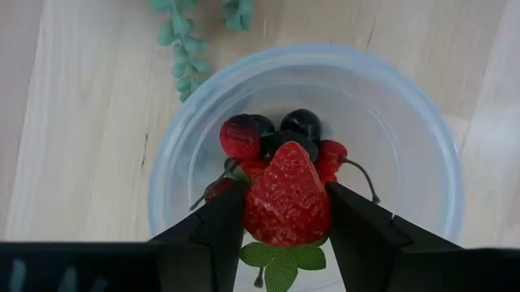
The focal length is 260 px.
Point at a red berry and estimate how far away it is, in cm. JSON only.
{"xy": [239, 130], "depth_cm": 10.7}
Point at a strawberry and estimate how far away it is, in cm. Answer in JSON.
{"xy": [288, 216], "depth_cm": 8.7}
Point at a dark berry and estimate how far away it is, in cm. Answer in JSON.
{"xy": [301, 122], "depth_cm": 13.1}
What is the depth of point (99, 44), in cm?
16.1
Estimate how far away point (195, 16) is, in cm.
16.2
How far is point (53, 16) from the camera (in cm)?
15.8
